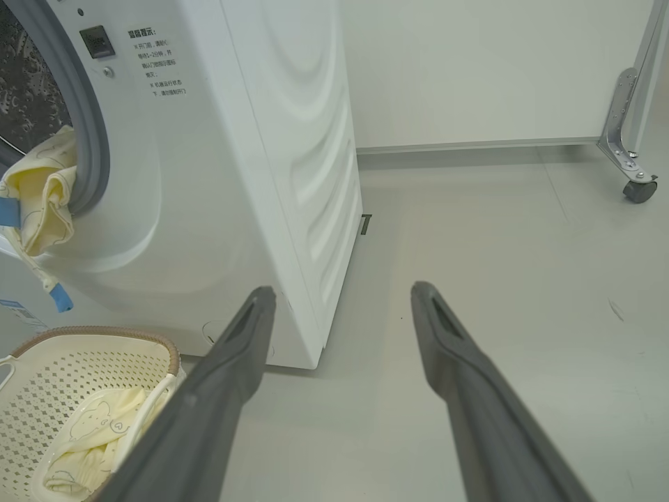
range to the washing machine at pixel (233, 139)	28.5 cm
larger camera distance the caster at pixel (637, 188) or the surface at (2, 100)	the caster at pixel (637, 188)
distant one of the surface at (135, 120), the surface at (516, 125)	the surface at (516, 125)
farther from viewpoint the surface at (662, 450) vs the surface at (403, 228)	the surface at (403, 228)
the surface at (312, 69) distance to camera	44.4 cm
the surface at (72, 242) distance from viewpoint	46.0 cm
